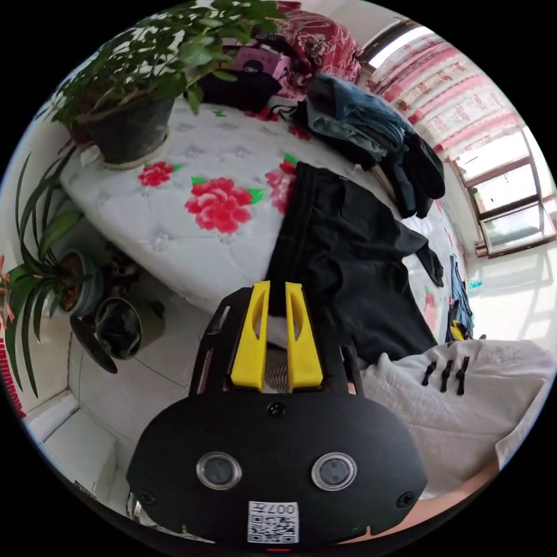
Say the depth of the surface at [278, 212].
Approx. 29.1 centimetres.
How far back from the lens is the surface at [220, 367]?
Approx. 6.3 centimetres.
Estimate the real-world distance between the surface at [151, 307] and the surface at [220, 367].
Approx. 87.1 centimetres.
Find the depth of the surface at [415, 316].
Approx. 42.8 centimetres.
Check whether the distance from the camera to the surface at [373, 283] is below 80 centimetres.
Yes.
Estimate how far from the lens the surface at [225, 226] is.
Approx. 24.8 centimetres.
